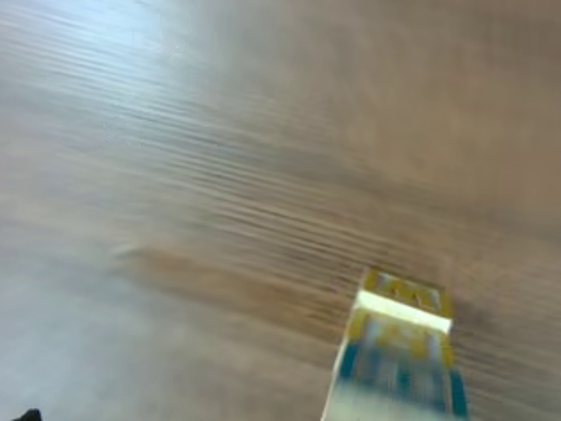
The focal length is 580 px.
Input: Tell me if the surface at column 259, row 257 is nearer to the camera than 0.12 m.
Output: nope
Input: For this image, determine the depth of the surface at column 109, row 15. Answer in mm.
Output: 222 mm
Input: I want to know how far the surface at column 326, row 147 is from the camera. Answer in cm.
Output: 20.9 cm
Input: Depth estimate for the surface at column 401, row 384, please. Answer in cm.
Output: 13.4 cm
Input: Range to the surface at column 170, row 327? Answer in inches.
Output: 9.2 in
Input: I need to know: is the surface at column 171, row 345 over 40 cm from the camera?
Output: nope
